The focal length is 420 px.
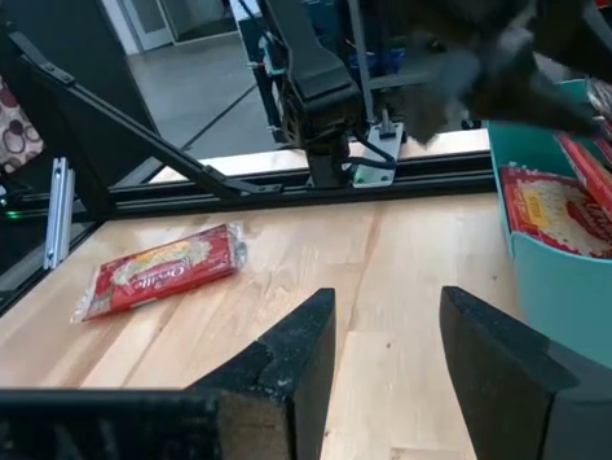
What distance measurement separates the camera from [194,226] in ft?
1.894

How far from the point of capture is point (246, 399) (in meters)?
0.041

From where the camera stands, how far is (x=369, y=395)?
11.78 inches

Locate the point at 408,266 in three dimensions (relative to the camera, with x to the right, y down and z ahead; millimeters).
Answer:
(100, 35, 401)

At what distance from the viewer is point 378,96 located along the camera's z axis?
2759 millimetres

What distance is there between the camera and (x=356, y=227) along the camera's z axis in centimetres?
47.8

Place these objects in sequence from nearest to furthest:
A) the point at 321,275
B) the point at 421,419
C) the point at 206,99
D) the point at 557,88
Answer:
1. the point at 557,88
2. the point at 421,419
3. the point at 321,275
4. the point at 206,99

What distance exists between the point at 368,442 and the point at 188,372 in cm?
17.0

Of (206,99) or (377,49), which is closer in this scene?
(377,49)

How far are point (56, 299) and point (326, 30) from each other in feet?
7.347

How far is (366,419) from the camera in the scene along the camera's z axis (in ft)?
0.935

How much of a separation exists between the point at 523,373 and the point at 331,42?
2584 millimetres

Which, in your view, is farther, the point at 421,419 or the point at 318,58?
the point at 318,58

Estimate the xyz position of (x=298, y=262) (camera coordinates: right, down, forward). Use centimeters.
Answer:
(-0.7, 3.5, 45.3)

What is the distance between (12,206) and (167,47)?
553.3 centimetres

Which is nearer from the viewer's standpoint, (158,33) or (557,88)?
(557,88)

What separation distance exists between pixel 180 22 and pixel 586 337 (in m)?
6.055

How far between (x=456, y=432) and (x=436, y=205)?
272mm

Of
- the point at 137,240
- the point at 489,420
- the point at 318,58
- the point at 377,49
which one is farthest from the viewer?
the point at 377,49

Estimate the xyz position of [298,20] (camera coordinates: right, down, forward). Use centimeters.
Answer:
(-0.8, -23.5, 46.9)

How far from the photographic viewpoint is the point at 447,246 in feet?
1.342

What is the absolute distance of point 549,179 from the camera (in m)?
0.339

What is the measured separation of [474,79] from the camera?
218 millimetres
